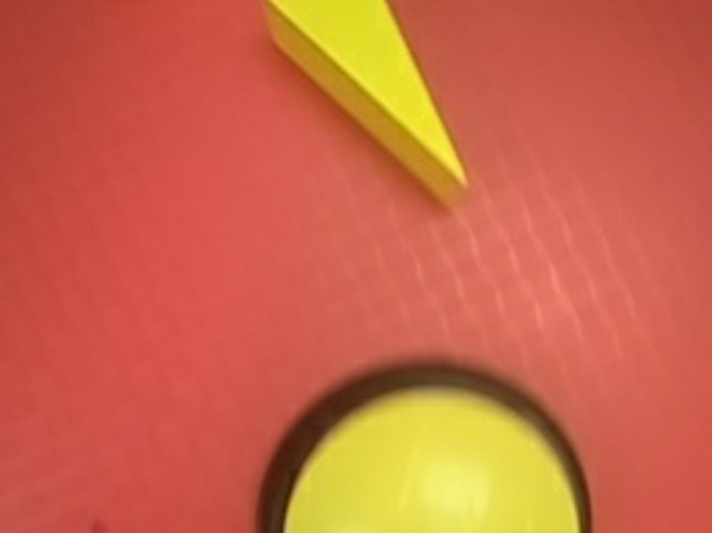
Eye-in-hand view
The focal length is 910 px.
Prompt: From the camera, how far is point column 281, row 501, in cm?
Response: It's roughly 22.1 cm from the lens.

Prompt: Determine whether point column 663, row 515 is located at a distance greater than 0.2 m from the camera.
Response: Yes.

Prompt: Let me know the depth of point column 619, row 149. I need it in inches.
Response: The camera is 10.3 in from point column 619, row 149.

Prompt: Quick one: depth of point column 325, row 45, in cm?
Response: The depth is 23.3 cm.

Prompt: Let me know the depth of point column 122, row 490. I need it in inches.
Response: Close to 9.8 in.

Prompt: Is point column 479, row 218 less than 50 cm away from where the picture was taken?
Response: Yes.

